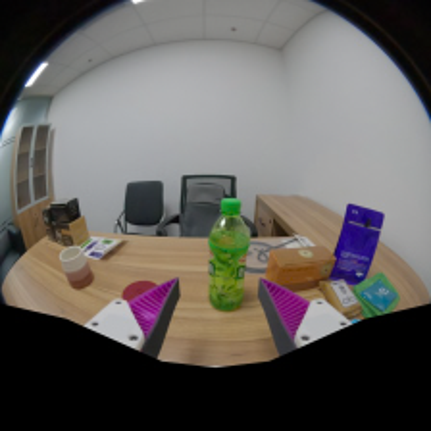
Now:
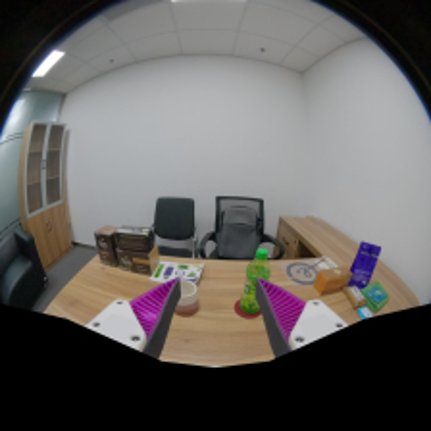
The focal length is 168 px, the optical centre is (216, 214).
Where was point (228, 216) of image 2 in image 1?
[191, 194]
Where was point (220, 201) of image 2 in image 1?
[186, 180]
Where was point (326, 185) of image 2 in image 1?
[308, 160]
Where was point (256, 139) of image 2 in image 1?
[229, 115]
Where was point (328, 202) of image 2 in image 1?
[311, 179]
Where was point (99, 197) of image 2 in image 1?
[76, 187]
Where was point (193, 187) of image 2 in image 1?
[163, 169]
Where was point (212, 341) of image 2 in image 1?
hidden
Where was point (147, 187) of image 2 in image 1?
[118, 173]
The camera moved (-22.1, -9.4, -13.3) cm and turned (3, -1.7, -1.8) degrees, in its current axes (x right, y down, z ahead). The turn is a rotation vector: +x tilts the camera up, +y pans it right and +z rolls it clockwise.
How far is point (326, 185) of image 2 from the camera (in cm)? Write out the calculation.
In image 1: (308, 160)
Lens distortion: too large to triangulate
Estimated depth ≈ 136.7 cm
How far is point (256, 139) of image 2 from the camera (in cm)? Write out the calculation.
In image 1: (229, 115)
Lens distortion: too large to triangulate
Estimated depth ≈ 158.6 cm
